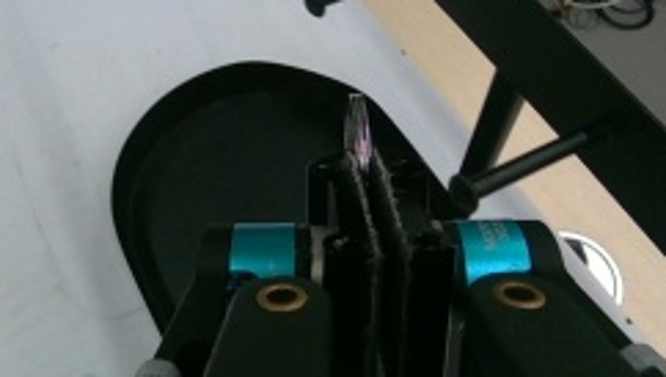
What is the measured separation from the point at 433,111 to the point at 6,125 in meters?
0.258

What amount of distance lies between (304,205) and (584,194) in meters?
0.165

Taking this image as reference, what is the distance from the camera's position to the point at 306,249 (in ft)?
0.291

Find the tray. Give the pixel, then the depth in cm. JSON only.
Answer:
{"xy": [183, 166], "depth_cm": 33.9}

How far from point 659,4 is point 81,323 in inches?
60.27

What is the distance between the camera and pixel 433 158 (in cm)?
35.2

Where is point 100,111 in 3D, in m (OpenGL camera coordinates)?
(-0.142, 0.047, -0.356)

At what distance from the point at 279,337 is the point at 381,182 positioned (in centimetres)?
4.5

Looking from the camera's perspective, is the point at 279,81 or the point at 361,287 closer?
the point at 361,287

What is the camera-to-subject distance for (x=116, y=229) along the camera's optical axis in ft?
0.970

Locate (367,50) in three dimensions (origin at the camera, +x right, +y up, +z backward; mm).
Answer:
(22, 89, -386)

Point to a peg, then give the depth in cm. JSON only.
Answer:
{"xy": [527, 163], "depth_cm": 13.8}

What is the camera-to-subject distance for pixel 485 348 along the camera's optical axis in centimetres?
6.8

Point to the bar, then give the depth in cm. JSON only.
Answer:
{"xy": [568, 56], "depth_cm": 14.5}

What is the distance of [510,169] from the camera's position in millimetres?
137

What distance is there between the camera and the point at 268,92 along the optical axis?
0.359 m

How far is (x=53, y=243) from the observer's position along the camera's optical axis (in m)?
0.315

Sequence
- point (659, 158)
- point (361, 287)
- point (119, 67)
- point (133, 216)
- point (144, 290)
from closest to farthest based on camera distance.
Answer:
point (361, 287) < point (659, 158) < point (144, 290) < point (133, 216) < point (119, 67)

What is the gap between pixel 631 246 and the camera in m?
0.346

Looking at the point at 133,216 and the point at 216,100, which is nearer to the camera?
the point at 133,216
